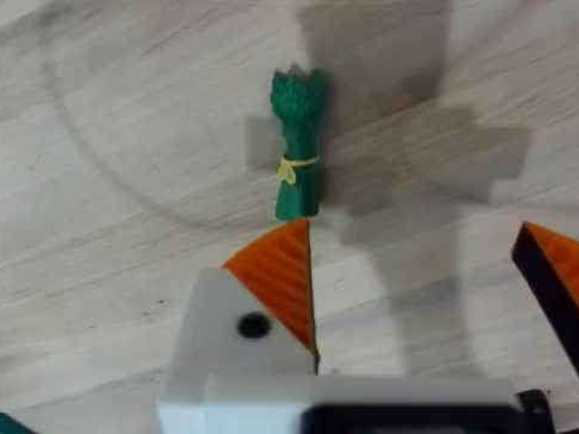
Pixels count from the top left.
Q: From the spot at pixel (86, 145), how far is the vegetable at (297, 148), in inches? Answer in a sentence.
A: As the crow flies, the spot at pixel (86, 145) to the vegetable at (297, 148) is 5.7 inches.
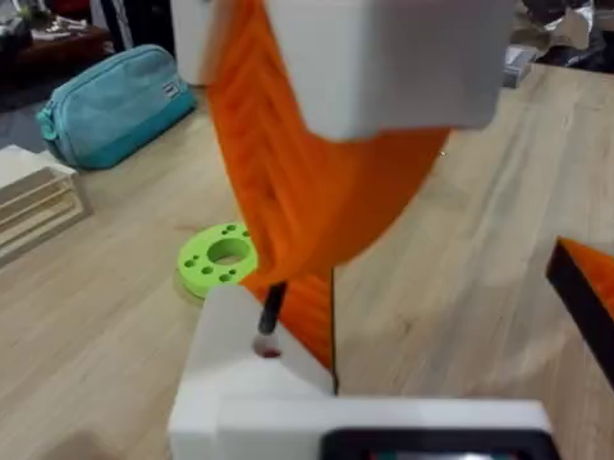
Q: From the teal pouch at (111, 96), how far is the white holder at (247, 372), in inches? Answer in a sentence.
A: As the crow flies, the teal pouch at (111, 96) to the white holder at (247, 372) is 21.1 inches.
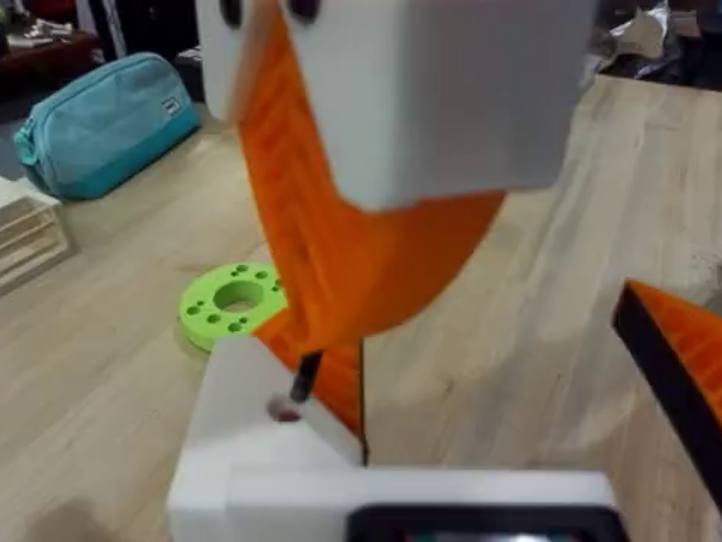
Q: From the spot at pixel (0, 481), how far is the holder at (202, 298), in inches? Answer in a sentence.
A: As the crow flies, the spot at pixel (0, 481) to the holder at (202, 298) is 6.5 inches.
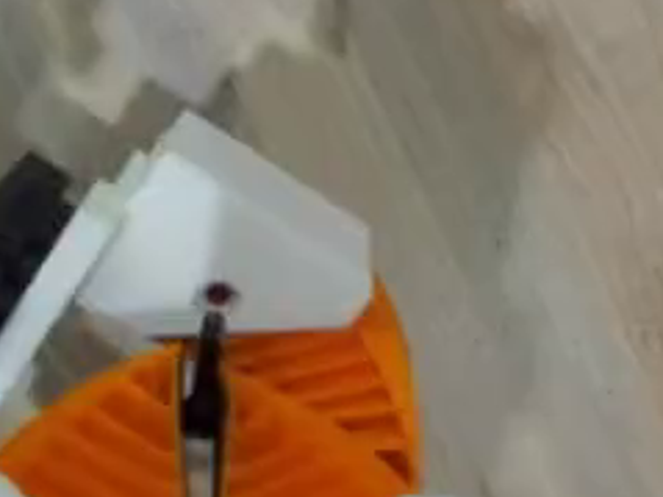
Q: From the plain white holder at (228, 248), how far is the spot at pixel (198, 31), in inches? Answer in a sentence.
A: As the crow flies, the plain white holder at (228, 248) to the spot at pixel (198, 31) is 7.5 inches.
